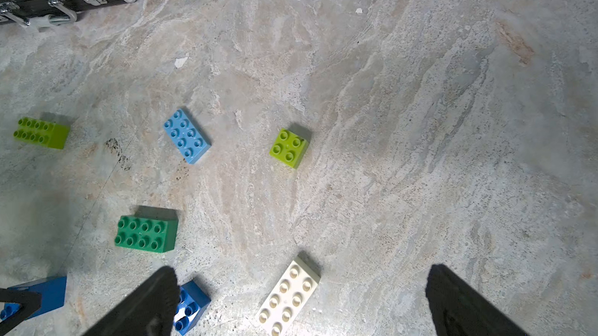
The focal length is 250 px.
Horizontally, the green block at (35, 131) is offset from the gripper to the left.
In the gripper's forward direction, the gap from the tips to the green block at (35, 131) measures twenty-five centimetres.
